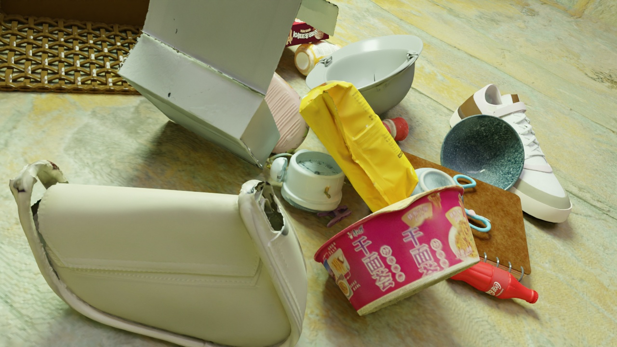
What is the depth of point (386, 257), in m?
0.433
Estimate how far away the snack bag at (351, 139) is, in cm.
55.7
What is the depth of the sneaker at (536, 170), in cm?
77.5
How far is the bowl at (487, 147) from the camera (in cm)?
74.1
